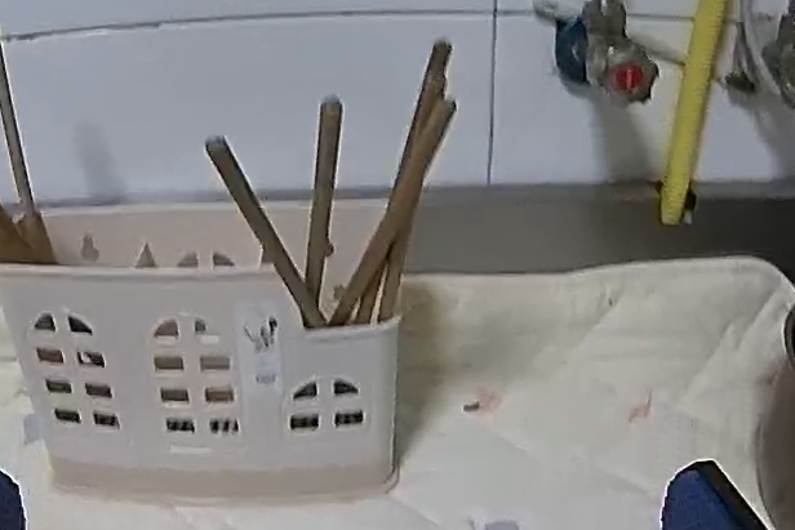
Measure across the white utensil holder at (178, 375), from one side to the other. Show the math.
Physical size ≈ 15.5 cm
Edges: (192, 206), (199, 501)
Apparent size = √((199 - 192)² + (501 - 206)²) = 295 px
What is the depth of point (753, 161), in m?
0.488
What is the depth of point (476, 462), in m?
0.428
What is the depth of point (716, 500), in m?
0.093
